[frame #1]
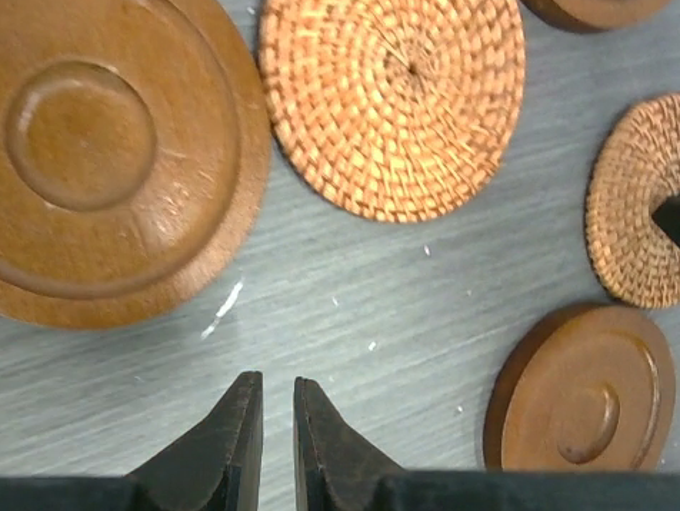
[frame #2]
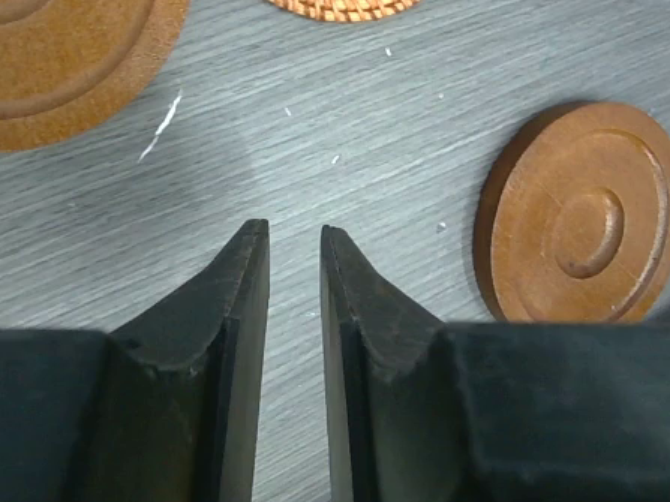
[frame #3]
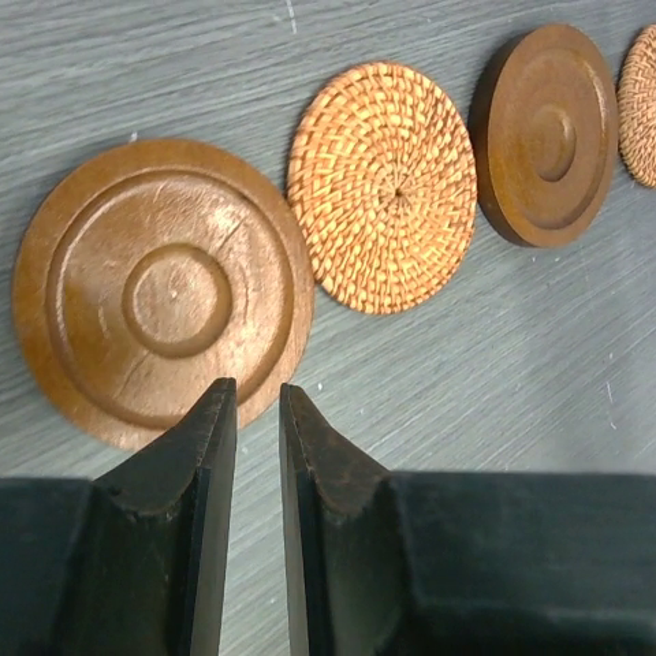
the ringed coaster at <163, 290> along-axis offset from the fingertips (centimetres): 4.8
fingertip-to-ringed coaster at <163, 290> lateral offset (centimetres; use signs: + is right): -3.3
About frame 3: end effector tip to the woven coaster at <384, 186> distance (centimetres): 12.4
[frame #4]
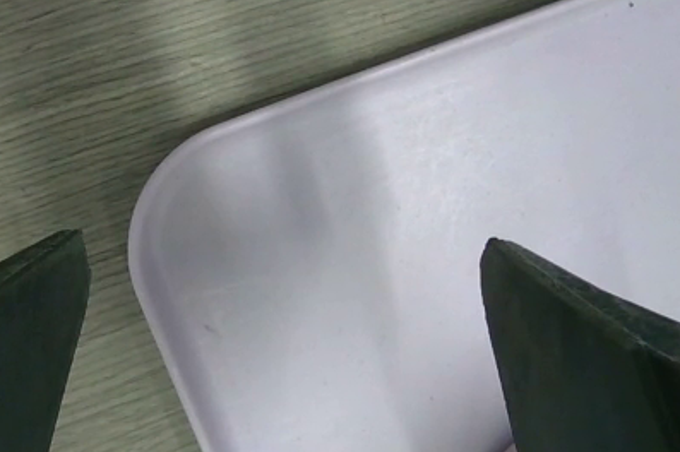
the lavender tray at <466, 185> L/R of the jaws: right
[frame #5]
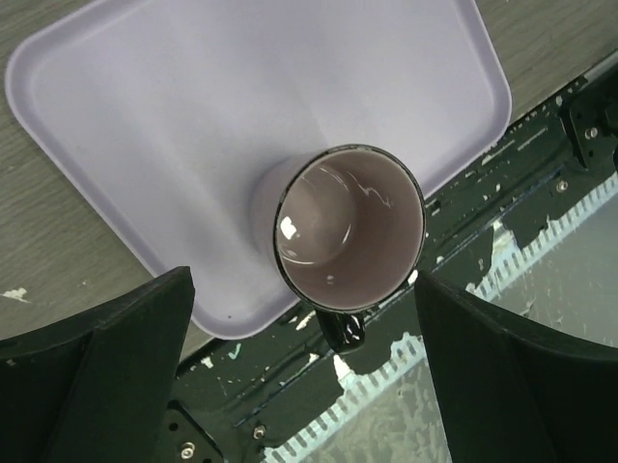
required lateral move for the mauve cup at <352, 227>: right
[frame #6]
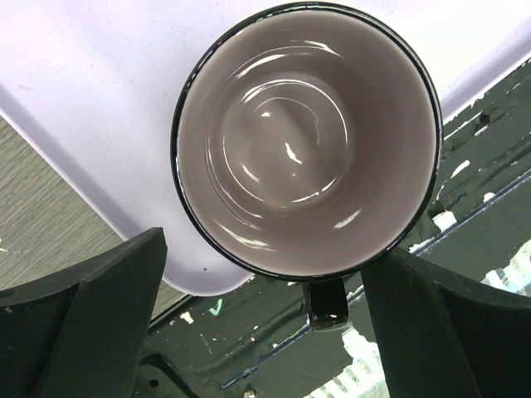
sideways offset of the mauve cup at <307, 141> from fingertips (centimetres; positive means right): 2.0
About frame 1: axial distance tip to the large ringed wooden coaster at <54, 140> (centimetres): 5.6
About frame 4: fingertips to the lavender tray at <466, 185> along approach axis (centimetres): 4.8
